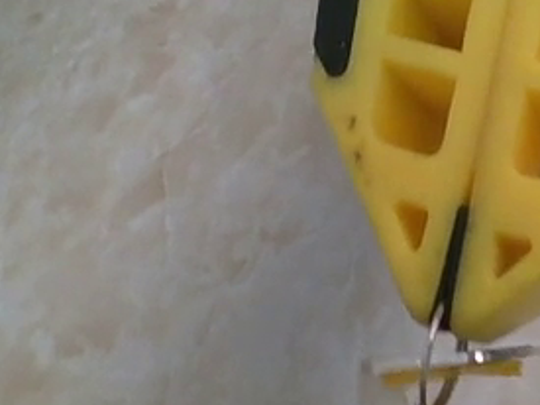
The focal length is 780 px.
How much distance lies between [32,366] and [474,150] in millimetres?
388

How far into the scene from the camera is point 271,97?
445mm

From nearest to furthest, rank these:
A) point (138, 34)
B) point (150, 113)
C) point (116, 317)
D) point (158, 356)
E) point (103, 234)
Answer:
point (158, 356)
point (116, 317)
point (103, 234)
point (150, 113)
point (138, 34)

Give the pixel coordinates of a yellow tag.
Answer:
(460,362)

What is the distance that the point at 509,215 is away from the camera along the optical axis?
0.295ft

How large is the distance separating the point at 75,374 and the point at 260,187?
138 millimetres

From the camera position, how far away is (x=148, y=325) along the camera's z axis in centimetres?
41.0

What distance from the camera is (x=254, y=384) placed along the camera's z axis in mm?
363

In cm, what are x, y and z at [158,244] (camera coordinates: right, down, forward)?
(-5.9, 2.4, 43.4)

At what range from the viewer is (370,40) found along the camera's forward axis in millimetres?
98

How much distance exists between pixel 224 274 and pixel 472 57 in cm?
31.9

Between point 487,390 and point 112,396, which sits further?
point 112,396

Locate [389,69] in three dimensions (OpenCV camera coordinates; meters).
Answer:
(0.015, -0.017, 0.098)

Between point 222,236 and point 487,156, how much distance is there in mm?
328

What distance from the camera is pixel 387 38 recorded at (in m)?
0.096

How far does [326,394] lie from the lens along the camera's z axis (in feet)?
1.120

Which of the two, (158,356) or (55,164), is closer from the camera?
(158,356)

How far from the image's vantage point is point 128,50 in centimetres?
52.8
